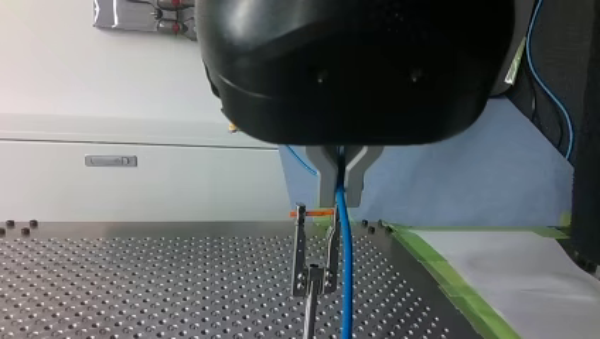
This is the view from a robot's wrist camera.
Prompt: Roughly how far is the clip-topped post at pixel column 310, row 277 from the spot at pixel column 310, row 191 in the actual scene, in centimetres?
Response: I get 66.3 cm.

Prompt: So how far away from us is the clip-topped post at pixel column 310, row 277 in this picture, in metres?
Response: Estimated at 0.284 m.

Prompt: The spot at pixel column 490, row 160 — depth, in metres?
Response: That's 1.013 m.

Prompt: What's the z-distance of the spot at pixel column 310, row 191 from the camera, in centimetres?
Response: Around 94.5 cm.

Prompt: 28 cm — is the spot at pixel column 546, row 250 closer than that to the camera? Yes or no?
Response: no

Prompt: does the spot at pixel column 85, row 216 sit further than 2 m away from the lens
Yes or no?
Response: no

